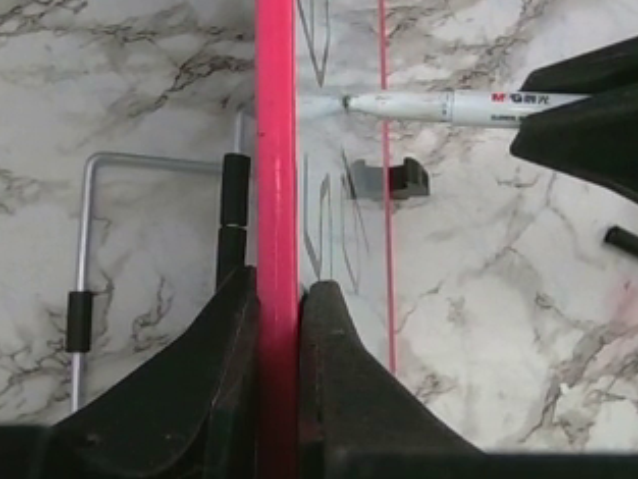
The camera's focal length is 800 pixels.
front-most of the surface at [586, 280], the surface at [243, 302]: The surface at [243, 302]
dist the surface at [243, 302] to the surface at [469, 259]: 33.6 cm
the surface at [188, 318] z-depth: 36.9 cm
